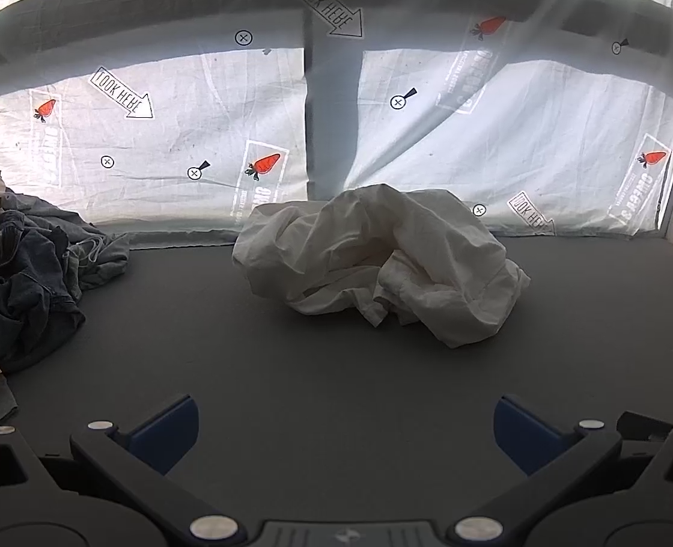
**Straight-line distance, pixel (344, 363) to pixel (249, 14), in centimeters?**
Around 58.1 cm.

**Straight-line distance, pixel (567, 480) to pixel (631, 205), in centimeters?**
Around 103.0 cm.

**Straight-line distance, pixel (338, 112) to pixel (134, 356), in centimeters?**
Around 51.9 cm.

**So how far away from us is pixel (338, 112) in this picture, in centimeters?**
Maybe 75.6 cm.

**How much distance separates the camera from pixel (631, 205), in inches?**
Depth: 33.8 in.

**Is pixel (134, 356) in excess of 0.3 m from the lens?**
yes

